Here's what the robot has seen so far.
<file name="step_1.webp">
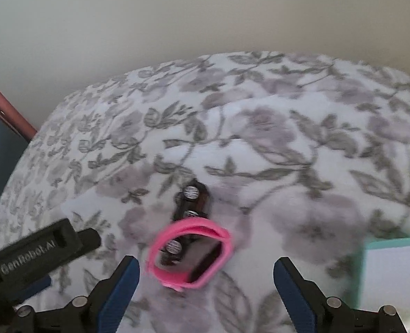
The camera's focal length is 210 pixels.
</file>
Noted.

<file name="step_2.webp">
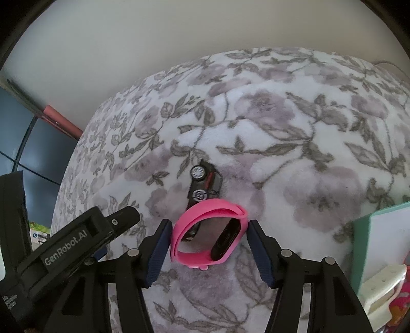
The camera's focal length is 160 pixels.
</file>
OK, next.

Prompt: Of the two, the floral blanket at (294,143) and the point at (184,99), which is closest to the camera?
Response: the floral blanket at (294,143)

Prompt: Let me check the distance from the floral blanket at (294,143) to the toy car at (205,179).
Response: around 93 millimetres

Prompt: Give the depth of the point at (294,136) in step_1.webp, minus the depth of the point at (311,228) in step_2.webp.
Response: 96 millimetres

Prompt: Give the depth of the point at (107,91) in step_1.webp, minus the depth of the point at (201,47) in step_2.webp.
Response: 174 millimetres

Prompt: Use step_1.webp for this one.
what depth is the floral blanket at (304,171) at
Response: around 176 millimetres

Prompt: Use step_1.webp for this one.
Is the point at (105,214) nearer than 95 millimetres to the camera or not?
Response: nope

